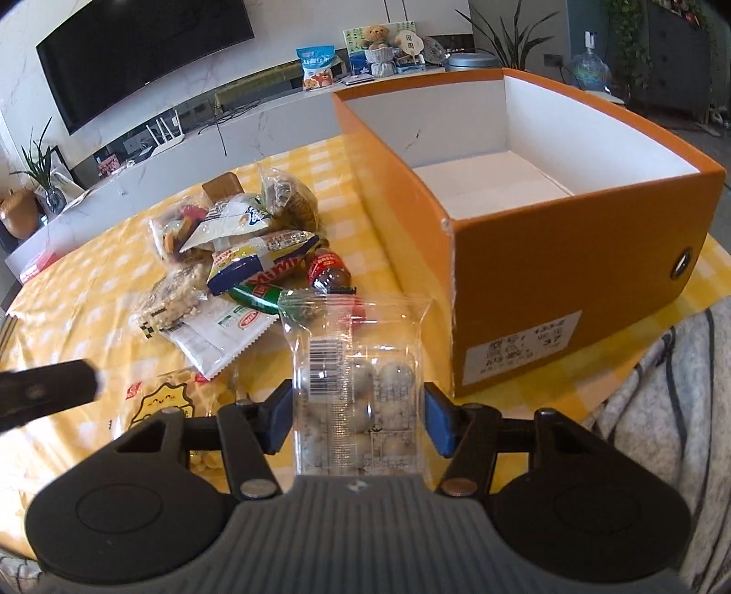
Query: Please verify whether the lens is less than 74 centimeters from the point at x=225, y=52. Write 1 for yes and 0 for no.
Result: 0
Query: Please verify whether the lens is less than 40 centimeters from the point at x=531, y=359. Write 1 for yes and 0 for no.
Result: 1
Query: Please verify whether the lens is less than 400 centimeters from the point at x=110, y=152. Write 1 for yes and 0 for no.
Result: 1
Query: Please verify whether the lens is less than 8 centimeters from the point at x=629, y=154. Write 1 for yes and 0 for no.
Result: 0
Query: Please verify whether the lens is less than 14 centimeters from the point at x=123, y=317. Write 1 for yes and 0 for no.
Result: 0
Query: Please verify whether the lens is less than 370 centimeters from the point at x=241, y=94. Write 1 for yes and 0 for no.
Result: 1
